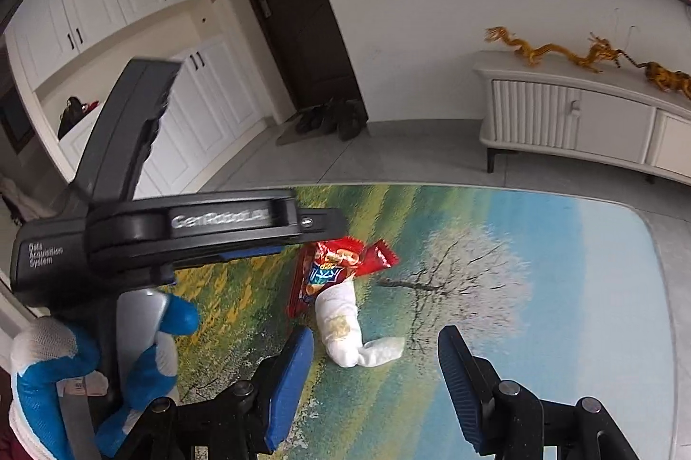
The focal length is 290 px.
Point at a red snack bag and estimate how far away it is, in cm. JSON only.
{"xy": [379, 256], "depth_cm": 24.4}
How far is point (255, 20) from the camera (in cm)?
150.7
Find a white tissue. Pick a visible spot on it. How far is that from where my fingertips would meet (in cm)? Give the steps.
Where the fingertips would meet: at (377, 338), depth ≈ 12.9 cm
White tissue: at (336, 301), depth ≈ 20.3 cm
Forward = object depth - fingertip depth = 20.3 - 12.9 = 7.4 cm
Right of the fingertips ≈ -2.8 cm
Down from the fingertips ≈ -0.6 cm
Total distance = sqrt(forward^2 + right^2 + down^2) = sqrt(7.4^2 + (-2.8)^2 + (-0.6)^2) = 7.9 cm
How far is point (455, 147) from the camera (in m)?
1.179
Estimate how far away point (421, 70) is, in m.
1.050
